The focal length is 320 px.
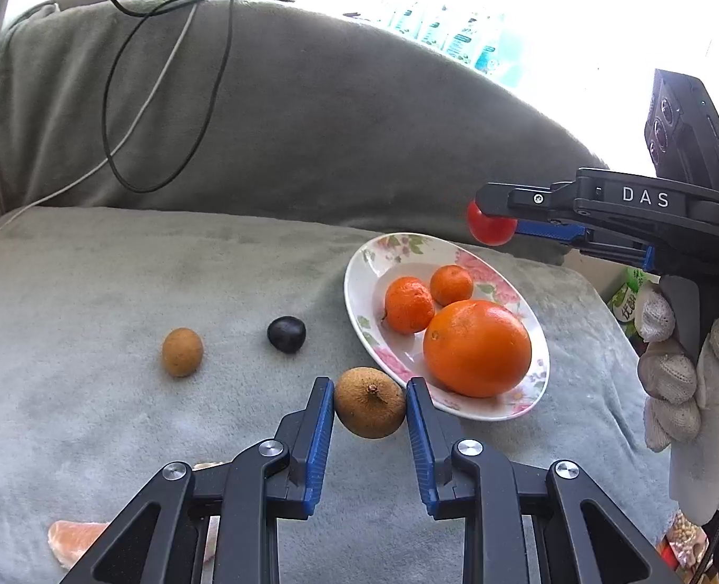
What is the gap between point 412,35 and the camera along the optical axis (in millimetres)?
501

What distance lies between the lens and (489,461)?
0.067m

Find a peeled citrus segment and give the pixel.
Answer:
(77, 541)

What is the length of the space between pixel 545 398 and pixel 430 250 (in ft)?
0.562

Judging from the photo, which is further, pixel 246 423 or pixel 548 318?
pixel 548 318

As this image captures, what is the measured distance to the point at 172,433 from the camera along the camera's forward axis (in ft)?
0.454

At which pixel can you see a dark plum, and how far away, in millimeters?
(286, 334), 191 millimeters

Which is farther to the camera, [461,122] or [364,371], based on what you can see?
[461,122]

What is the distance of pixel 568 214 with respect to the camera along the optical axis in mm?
123

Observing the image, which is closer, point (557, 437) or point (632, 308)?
point (557, 437)

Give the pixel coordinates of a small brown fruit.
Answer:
(182, 352)

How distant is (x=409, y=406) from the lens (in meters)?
0.107

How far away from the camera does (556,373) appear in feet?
0.872

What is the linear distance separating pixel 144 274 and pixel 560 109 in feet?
5.201

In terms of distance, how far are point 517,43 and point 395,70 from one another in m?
0.502

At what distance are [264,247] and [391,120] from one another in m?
0.163

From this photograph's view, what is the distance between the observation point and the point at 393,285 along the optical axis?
224 millimetres

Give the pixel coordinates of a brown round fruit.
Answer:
(370,402)

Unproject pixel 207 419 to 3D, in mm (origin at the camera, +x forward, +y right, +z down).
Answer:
(151, -83, 68)

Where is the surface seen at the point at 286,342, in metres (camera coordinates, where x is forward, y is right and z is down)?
(0.191, -0.044, 0.030)

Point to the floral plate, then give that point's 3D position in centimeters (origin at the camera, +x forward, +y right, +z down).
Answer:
(361, 290), at (22.6, 0.1, -0.1)

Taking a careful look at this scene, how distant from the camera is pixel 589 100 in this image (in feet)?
3.338
